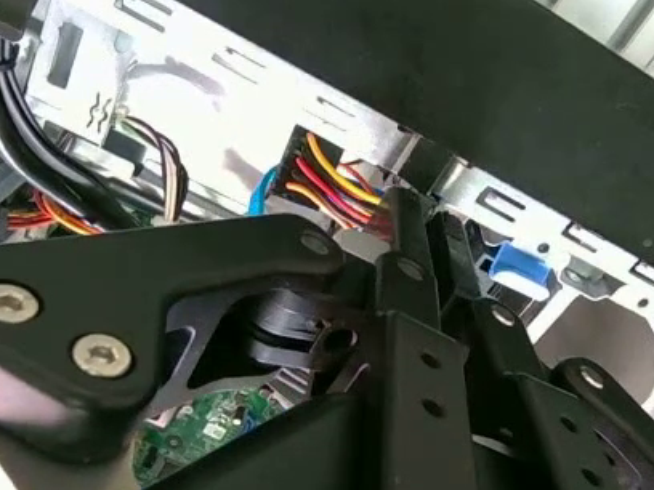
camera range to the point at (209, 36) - 13.8 centimeters
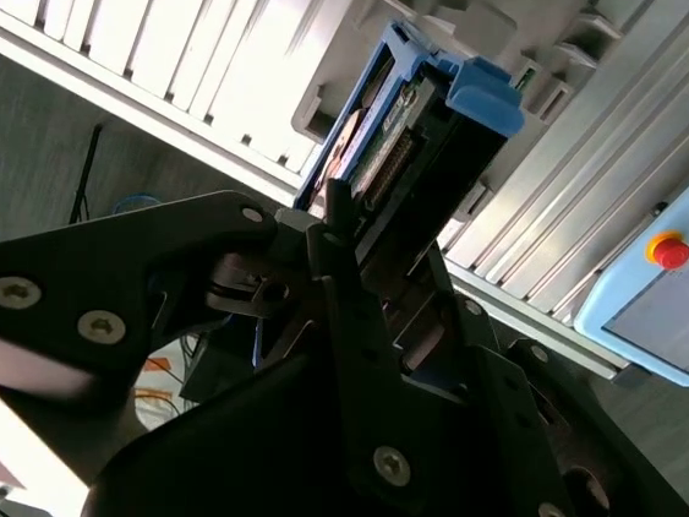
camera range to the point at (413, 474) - 6.8 centimeters
